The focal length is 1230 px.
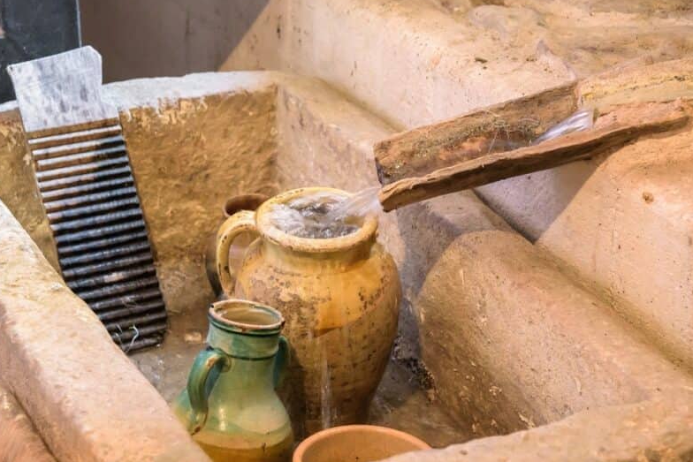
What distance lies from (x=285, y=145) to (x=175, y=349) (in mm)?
709

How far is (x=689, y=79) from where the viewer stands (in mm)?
2725

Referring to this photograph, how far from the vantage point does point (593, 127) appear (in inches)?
103

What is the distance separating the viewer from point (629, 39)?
124 inches

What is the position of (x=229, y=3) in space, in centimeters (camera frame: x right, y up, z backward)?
(-42, 81, -436)

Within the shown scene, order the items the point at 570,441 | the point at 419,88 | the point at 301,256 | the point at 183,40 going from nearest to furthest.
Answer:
the point at 570,441 < the point at 301,256 < the point at 419,88 < the point at 183,40

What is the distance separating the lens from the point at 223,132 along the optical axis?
11.8ft

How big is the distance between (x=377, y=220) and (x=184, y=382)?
791 millimetres

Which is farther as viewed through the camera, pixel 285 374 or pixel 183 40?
pixel 183 40

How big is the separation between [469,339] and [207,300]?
1067 mm

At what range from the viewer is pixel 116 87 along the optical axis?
140 inches

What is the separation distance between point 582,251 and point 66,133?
4.75ft

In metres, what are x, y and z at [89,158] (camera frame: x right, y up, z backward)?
(-0.69, 0.20, -3.32)

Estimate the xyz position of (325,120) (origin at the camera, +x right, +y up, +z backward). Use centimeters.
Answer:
(-6, 30, -338)

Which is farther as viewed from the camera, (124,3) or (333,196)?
(124,3)

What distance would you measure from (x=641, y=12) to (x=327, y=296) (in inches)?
51.7

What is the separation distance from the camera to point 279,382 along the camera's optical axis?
2562 mm

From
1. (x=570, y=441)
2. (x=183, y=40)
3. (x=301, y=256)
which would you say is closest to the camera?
(x=570, y=441)

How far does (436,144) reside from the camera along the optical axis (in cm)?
274

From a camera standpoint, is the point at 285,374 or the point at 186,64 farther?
the point at 186,64

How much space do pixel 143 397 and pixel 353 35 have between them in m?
1.68

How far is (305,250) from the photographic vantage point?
2602 millimetres

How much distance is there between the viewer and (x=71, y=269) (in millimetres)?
3256
